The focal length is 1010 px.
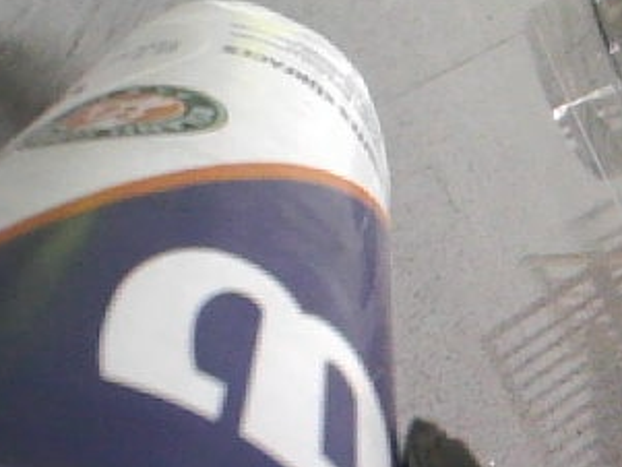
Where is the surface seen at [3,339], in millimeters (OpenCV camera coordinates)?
(-28, 10, 94)

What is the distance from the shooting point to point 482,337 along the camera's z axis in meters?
0.51

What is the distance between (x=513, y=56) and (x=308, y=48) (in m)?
0.60

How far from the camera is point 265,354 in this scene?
10.2 centimetres

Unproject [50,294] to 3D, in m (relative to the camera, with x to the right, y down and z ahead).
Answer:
(-0.025, 0.006, 0.100)

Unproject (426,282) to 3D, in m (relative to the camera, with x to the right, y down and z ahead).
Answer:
(0.055, 0.023, 0.480)

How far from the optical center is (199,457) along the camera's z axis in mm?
87

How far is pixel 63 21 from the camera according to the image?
32.4cm

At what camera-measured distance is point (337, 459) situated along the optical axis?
0.323ft

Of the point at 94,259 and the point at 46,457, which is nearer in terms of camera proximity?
the point at 46,457

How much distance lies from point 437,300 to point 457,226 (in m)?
0.07

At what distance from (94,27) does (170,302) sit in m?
0.25

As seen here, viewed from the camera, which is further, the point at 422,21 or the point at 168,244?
the point at 422,21

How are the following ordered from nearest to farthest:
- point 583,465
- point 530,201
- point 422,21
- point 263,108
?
point 263,108 → point 583,465 → point 422,21 → point 530,201

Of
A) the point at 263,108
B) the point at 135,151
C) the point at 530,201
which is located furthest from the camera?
the point at 530,201

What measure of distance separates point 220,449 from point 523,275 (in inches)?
21.00

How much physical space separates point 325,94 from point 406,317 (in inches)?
10.71

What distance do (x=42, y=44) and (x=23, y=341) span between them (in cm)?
23.3

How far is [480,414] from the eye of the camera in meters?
0.48

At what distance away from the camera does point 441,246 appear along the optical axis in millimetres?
511

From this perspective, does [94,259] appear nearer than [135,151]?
Yes

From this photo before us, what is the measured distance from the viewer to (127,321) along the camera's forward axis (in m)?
0.10

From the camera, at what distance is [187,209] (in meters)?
0.12
